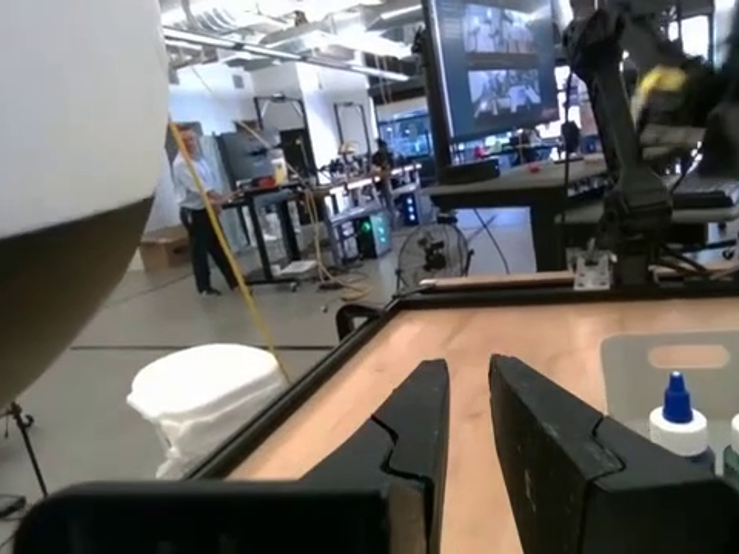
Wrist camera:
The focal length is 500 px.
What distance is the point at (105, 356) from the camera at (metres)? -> approx. 3.50 metres
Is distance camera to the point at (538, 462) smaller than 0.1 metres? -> yep
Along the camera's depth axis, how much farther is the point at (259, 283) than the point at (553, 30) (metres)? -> approx. 2.98 metres
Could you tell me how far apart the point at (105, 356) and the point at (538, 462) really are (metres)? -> approx. 3.90 metres
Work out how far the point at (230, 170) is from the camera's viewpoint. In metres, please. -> approx. 4.38 metres
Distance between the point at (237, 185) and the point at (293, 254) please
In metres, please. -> approx. 0.80 metres
